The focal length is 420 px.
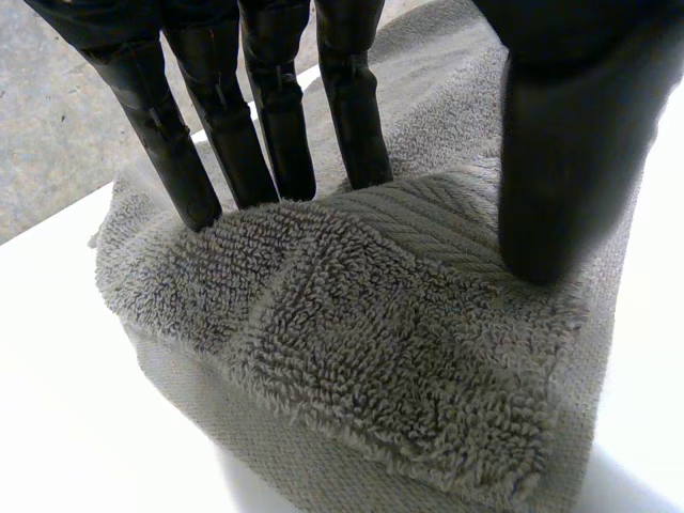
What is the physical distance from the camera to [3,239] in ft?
1.827

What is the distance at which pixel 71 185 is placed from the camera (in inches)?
22.99

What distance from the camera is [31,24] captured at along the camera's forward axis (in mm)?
518

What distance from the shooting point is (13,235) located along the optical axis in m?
0.561

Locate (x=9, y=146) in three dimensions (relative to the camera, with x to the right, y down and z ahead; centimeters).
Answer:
(-43.2, -14.7, 53.8)

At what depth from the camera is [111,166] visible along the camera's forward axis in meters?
0.604

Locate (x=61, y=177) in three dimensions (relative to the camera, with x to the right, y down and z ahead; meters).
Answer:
(-0.390, -0.114, 0.576)

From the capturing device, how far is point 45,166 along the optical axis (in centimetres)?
56.3

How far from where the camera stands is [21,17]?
512 millimetres

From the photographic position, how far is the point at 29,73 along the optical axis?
20.83 inches

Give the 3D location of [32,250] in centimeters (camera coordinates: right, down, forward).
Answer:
(-35.6, -1.1, 47.6)

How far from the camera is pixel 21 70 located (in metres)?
0.524
